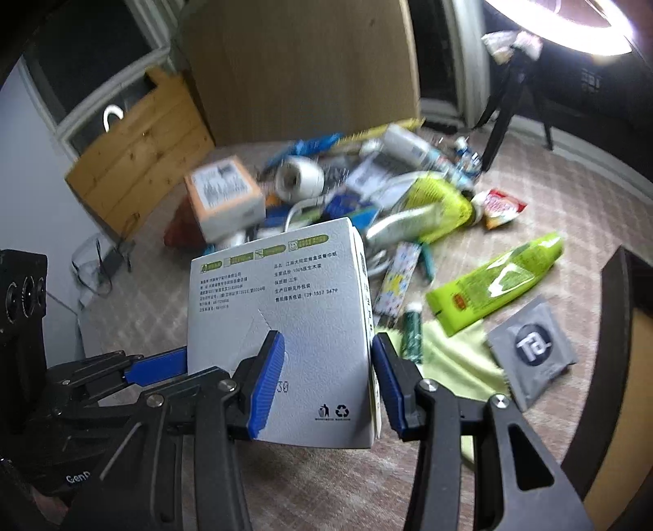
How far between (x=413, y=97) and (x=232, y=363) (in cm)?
36.9

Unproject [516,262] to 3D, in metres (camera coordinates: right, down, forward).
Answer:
(0.170, -0.009, 0.179)

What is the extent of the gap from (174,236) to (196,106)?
0.479 m

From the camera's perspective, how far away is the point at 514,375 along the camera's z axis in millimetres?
143

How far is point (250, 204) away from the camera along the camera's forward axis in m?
0.278

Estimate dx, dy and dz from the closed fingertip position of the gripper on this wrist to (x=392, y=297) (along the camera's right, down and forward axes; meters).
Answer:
(0.052, -0.016, 0.071)

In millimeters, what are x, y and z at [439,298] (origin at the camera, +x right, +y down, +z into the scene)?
(95, 22, 197)

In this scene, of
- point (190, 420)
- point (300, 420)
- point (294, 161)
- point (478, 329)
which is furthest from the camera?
point (294, 161)

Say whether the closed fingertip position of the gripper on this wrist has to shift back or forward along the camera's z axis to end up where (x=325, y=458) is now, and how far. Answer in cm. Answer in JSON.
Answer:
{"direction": "forward", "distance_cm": 2.7}

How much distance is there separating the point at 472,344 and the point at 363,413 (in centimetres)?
12.7

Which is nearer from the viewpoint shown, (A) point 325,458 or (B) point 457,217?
(A) point 325,458

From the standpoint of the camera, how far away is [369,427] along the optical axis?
91mm

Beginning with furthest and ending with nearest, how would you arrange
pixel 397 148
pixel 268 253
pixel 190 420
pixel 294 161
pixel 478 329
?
pixel 294 161, pixel 397 148, pixel 478 329, pixel 268 253, pixel 190 420

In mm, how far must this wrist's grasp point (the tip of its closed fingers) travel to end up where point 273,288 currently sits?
41

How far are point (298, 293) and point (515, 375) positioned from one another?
0.576ft

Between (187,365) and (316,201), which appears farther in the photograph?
(316,201)

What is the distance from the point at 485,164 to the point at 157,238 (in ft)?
1.885

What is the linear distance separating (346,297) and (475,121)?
16.53 inches

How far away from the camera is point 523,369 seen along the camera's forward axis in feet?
0.458

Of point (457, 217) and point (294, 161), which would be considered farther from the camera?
point (294, 161)

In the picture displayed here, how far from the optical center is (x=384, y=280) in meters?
0.217

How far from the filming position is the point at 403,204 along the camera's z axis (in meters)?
0.238

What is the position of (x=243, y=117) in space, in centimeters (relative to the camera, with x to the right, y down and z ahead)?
(-18.7, -34.4, 45.9)

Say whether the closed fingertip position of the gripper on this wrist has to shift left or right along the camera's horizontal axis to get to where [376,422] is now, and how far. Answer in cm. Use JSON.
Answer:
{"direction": "right", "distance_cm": 2.1}

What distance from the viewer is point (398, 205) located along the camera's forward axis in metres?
0.242

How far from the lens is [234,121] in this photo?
48.3 centimetres

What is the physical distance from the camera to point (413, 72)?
246 mm
